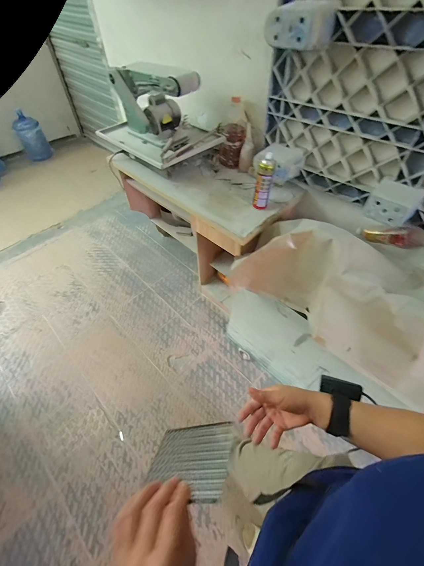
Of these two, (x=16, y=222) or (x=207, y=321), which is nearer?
(x=207, y=321)

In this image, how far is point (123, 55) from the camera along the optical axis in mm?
1506

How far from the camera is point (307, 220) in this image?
3.228 ft

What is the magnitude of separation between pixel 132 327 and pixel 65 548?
94.8cm

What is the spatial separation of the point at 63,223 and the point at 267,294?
1.954m

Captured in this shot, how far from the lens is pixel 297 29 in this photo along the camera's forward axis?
73.6cm

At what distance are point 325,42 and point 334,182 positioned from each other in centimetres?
43.7

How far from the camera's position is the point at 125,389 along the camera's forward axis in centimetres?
132.2

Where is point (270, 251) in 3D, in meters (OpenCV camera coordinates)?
(0.221, -0.120, 0.966)

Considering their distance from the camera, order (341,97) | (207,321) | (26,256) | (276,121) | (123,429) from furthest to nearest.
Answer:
(26,256) → (207,321) → (123,429) → (276,121) → (341,97)

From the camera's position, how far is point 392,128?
788mm

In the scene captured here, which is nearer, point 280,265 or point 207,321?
point 280,265

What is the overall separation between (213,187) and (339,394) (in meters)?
1.017

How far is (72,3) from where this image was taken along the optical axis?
1.888 m

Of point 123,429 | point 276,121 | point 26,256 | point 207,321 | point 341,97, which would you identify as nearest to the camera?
point 341,97

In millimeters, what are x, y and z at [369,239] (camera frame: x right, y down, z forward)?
(618, -171, 995)

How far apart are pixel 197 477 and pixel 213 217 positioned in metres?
0.893

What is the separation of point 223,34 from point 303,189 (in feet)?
2.247

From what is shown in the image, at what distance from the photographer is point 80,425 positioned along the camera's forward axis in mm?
1235

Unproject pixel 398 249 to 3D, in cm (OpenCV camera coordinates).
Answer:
(68.1, -12.4, 92.9)

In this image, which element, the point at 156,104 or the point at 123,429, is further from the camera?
the point at 123,429

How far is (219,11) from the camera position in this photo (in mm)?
968

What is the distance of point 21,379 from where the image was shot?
1369mm
